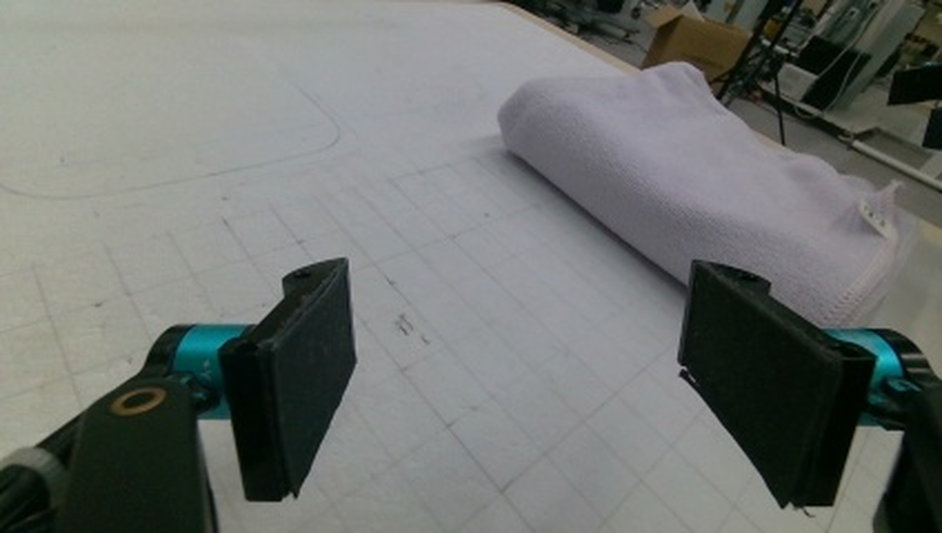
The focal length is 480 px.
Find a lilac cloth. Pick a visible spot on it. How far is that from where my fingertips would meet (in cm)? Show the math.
Where the fingertips would meet: at (512, 298), depth ≈ 11.4 cm
Lilac cloth: at (705, 194), depth ≈ 22.3 cm
Ahead = object depth - fingertip depth = 22.3 - 11.4 = 10.9 cm
Right of the fingertips ≈ 9.9 cm
Down from the fingertips ≈ -4.1 cm
Distance = sqrt(ahead^2 + right^2 + down^2) = sqrt(10.9^2 + 9.9^2 + (-4.1)^2) = 15.3 cm
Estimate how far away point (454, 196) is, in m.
0.241
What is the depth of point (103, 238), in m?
0.170
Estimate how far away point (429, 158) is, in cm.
26.2
